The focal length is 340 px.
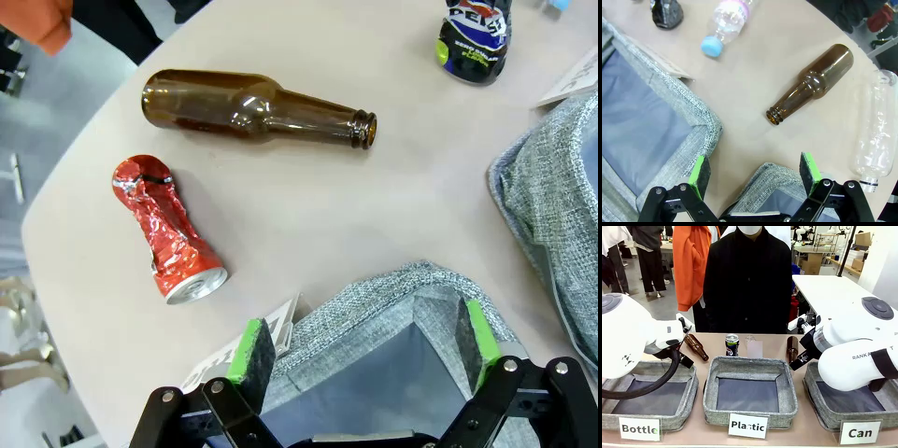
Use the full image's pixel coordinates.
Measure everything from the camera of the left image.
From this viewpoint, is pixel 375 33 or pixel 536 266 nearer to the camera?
pixel 536 266

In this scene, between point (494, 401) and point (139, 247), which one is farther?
point (139, 247)

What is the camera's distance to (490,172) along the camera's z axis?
21.2 cm

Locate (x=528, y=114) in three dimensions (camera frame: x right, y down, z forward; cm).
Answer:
(17.9, -8.9, 21.0)

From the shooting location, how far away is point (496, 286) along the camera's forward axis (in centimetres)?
21.0

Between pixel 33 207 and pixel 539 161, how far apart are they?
0.540 m

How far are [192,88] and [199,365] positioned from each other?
23.0cm

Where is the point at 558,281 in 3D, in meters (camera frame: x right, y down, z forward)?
(0.144, 0.029, 0.148)

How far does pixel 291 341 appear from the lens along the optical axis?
0.185 meters

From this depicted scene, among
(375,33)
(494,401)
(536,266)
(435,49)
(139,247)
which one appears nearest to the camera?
(494,401)

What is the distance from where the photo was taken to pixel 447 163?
227 millimetres

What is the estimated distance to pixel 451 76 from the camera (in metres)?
0.230

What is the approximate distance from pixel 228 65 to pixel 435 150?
0.200 meters

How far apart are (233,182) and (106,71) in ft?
7.033

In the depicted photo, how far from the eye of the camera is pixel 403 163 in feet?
0.777

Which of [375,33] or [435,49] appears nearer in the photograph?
[435,49]

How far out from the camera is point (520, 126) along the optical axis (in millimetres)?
212

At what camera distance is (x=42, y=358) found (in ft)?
5.540

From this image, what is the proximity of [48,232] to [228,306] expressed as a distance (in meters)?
0.281

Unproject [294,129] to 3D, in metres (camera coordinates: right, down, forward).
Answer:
(-0.003, -0.070, 0.231)

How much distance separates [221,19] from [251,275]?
0.260 metres

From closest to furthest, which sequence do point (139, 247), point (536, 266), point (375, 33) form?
point (536, 266)
point (375, 33)
point (139, 247)

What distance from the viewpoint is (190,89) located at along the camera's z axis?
0.242 meters
